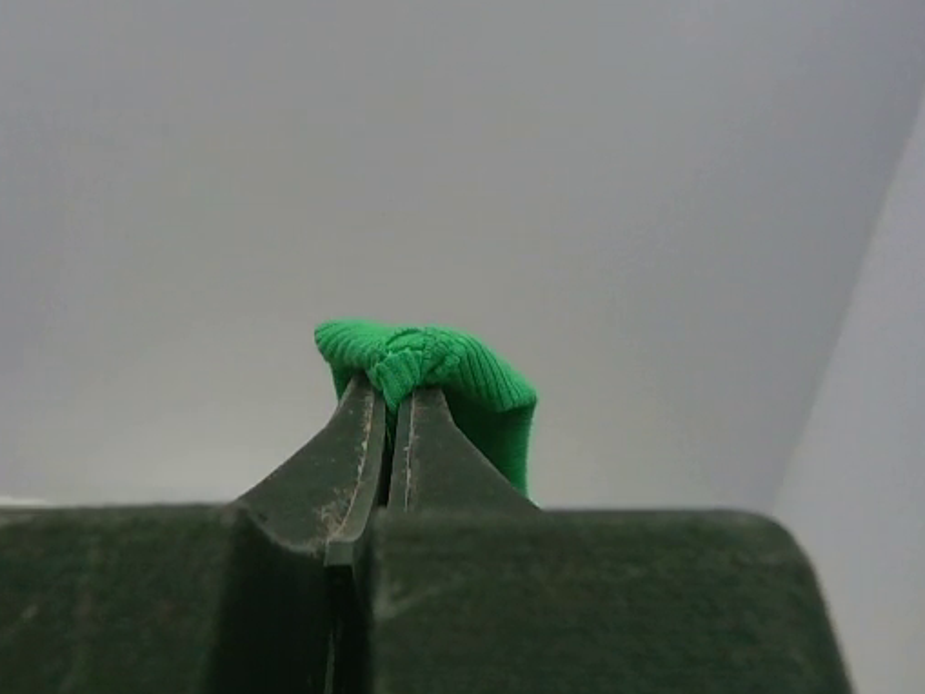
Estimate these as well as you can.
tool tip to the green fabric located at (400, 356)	3.0 cm
